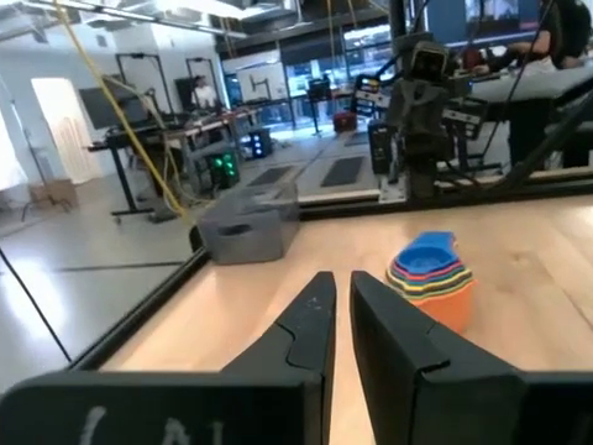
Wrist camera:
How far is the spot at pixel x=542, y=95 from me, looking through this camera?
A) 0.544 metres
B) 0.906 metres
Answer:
B
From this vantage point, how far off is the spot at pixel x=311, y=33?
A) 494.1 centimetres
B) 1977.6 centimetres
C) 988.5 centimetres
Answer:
A
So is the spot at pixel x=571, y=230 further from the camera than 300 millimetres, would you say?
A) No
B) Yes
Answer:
B
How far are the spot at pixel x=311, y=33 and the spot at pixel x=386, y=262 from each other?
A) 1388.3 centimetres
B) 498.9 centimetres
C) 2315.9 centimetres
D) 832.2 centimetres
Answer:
B
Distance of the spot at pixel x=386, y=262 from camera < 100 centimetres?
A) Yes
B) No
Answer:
A
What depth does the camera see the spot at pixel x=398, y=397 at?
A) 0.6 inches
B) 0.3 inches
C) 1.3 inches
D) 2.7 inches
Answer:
D
